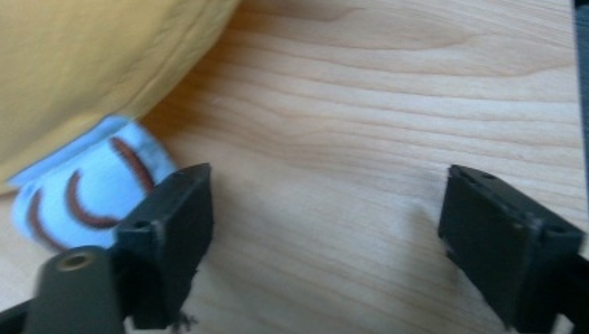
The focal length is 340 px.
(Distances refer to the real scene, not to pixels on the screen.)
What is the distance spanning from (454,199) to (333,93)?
0.06m

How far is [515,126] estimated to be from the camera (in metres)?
0.12

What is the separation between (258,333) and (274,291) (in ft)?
0.04

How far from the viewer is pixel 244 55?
14.0cm

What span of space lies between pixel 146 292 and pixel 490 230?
0.07 meters

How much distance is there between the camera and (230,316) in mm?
94

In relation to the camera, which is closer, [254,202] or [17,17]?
[17,17]

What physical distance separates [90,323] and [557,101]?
0.523 feet

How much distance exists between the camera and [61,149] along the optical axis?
0.09 meters

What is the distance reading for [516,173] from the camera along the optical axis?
11.4 centimetres

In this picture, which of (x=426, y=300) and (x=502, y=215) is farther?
(x=426, y=300)

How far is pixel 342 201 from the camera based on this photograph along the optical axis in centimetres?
11.0

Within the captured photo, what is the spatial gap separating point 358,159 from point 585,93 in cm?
111.3

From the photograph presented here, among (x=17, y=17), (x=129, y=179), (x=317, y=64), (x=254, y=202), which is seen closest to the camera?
(x=17, y=17)

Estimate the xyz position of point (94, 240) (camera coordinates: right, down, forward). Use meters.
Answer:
(-0.051, 0.019, 0.085)

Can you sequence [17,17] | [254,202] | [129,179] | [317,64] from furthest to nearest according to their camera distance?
[317,64] > [254,202] > [129,179] > [17,17]

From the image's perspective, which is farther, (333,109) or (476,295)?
(333,109)

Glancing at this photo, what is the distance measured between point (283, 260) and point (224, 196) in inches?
1.12

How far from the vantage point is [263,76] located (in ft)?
0.44

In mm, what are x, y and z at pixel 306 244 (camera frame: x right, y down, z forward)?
(4, 24, 103)

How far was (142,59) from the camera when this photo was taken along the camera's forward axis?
3.13 inches

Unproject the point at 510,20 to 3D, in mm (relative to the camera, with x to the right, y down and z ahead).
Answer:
(95, -64, 149)

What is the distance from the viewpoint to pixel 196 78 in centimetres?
13.4
